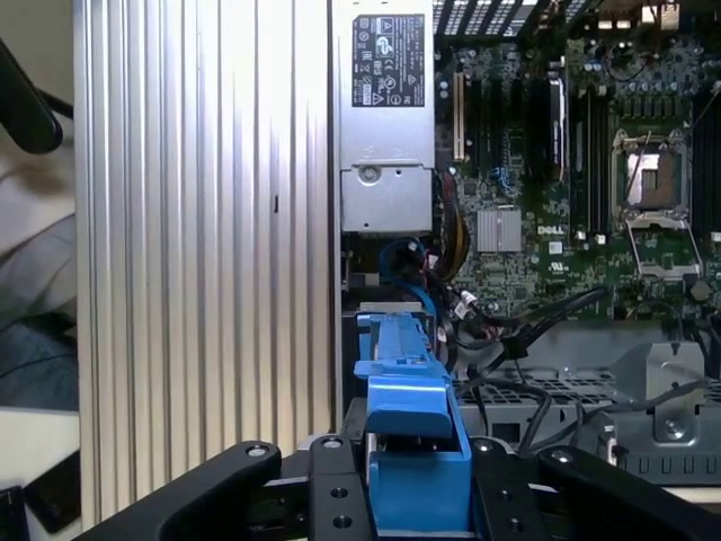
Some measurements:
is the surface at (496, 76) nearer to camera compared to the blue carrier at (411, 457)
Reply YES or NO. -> NO
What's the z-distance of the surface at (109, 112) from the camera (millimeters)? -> 473 mm from the camera.
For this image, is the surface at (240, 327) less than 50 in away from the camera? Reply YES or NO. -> YES
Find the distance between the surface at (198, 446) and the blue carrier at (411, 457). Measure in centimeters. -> approx 44.3 cm
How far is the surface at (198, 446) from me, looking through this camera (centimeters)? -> The depth is 48.0 cm.
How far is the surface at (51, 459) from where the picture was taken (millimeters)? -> Roughly 651 mm.
